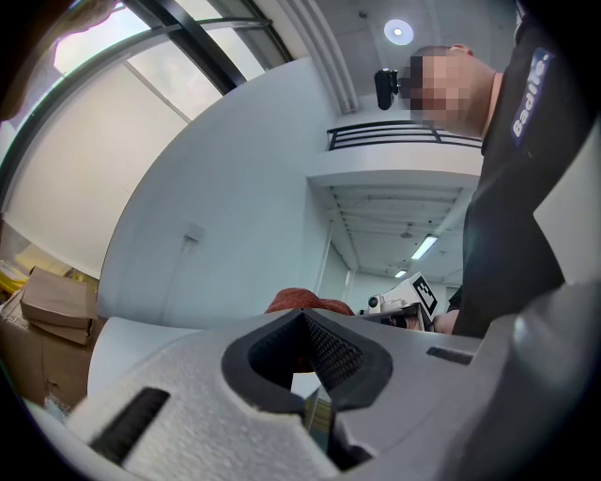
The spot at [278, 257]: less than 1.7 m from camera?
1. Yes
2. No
1
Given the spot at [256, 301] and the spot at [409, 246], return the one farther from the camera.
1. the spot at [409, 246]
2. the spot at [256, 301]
1
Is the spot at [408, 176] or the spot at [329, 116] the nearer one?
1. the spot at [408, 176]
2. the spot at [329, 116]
1
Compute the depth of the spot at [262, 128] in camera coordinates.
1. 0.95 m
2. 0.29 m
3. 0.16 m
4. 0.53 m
1
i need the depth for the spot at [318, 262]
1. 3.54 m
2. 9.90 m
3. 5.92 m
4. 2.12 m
4
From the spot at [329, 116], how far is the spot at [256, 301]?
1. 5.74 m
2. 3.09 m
2
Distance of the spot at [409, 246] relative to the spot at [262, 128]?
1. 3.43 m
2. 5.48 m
1
